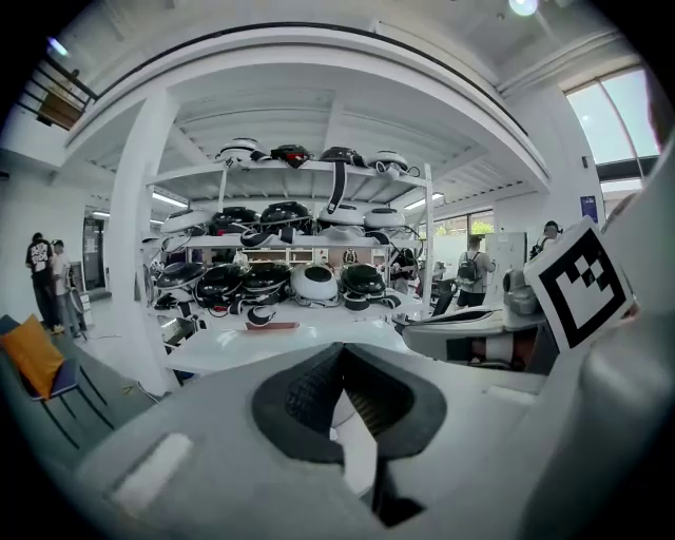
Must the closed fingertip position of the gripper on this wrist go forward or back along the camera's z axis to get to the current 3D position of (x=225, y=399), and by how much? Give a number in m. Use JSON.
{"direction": "back", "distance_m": 0.068}

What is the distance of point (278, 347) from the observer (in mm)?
1105

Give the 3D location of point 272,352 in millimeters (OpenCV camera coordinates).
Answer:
(-491, 619, 1030)

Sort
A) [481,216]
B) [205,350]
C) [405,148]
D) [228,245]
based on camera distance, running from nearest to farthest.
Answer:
[228,245]
[205,350]
[405,148]
[481,216]

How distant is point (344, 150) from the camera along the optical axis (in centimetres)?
82.9

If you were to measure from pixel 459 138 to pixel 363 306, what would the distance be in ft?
7.916

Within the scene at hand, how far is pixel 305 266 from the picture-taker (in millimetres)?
1052

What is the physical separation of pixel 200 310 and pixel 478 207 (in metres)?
5.064

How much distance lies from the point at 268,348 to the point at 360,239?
103.4 cm

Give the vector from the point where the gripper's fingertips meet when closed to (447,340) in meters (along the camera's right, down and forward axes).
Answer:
(0.084, 0.008, 0.004)

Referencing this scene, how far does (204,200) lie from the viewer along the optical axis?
113.8 centimetres

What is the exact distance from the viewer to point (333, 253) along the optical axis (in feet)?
17.430

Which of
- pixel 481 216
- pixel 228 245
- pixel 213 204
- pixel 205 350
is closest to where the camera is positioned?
pixel 228 245

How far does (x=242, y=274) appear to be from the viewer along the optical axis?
3.390ft

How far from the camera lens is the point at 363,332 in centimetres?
134.3

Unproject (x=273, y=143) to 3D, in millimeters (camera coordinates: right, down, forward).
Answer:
(-908, -1701, 1759)

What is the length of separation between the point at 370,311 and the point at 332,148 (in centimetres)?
103.5

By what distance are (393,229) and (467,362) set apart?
0.907 meters

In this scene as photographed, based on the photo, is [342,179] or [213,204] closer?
[342,179]

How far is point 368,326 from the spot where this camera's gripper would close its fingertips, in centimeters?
146.6

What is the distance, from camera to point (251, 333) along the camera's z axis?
1.286 m

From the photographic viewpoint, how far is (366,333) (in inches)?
51.98

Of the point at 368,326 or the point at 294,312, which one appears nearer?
the point at 294,312

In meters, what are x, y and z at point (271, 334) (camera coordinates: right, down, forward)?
(-0.613, 0.599, 1.300)

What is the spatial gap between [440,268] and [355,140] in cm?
415.2

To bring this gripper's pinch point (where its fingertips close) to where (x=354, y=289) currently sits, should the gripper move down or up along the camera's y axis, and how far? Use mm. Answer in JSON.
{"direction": "down", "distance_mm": 88}
